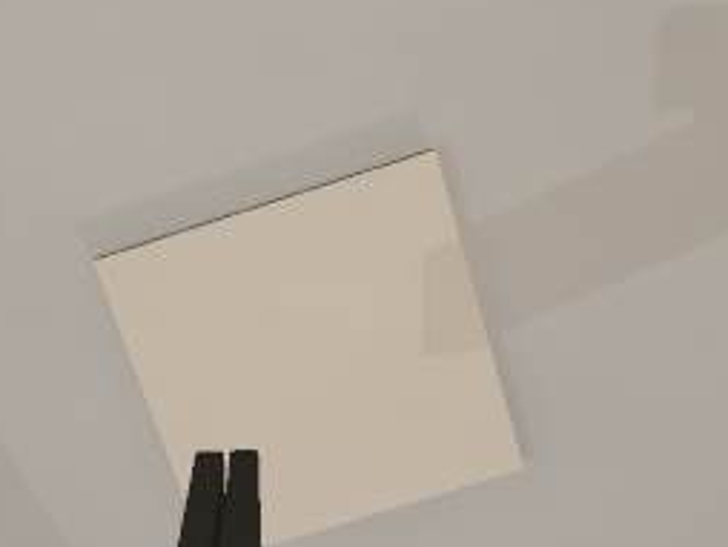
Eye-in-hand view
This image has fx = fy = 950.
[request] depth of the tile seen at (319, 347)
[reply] About 22.5 cm
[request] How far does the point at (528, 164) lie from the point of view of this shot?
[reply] About 22.5 cm
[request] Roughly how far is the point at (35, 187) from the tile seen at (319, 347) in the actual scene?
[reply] About 7.5 cm
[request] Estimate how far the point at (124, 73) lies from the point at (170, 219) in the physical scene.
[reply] About 3.4 cm
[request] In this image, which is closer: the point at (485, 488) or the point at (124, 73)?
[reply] The point at (124, 73)
